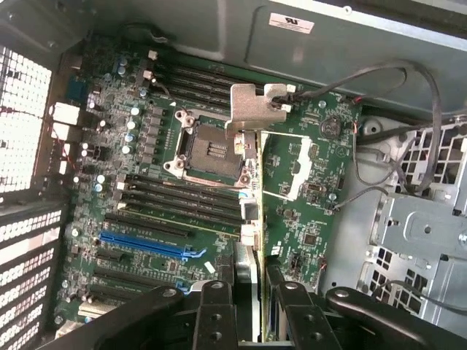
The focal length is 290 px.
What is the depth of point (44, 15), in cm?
20.5
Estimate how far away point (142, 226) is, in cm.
30.3
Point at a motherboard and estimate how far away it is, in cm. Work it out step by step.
Pixel: (169, 191)
Edge pixels: (74, 176), (332, 220)
Apparent size = sqrt((332 - 74)**2 + (220 - 176)**2) = 262 px
Real size ~ 28.3 cm
Distance from the camera = focal length * real size / apparent size = 290 * 28.3 / 262 = 31.3 cm
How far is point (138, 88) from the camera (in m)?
0.30
